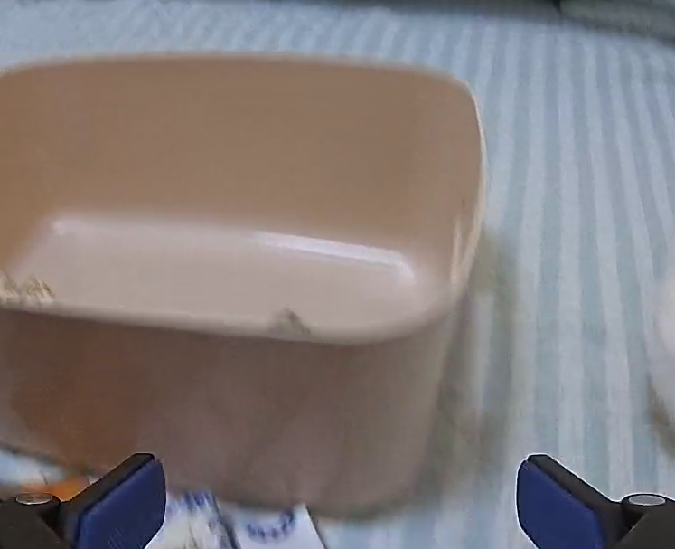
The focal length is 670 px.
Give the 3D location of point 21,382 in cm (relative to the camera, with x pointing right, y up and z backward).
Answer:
(-12.1, -4.0, -23.5)

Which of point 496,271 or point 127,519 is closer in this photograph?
point 127,519

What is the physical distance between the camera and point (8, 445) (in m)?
0.29

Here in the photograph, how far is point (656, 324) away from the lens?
0.890 feet

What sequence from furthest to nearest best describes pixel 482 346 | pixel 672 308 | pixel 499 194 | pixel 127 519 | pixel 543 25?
pixel 543 25, pixel 499 194, pixel 482 346, pixel 672 308, pixel 127 519

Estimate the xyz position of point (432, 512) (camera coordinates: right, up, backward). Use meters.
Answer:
(0.040, -0.101, -0.272)

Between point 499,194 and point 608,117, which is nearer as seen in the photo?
point 499,194

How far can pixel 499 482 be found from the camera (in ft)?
0.92

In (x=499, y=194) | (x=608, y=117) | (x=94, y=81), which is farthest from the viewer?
(x=608, y=117)

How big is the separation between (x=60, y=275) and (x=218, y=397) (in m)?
0.22

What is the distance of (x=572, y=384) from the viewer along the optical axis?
12.49 inches

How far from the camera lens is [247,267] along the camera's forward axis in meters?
0.39

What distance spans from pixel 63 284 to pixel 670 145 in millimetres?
472

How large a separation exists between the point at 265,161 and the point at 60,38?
17.16 inches

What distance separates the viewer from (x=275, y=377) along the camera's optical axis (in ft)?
0.67

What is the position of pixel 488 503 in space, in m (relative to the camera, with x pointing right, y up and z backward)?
(0.065, -0.098, -0.273)

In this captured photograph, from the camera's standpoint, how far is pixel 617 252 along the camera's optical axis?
39.5 cm

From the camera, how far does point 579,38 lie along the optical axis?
2.087ft

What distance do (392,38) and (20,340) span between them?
20.85 inches

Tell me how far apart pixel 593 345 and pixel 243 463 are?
7.67 inches

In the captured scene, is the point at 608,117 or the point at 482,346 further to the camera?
the point at 608,117

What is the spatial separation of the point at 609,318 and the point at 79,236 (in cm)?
32.9

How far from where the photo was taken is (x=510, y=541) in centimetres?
25.9
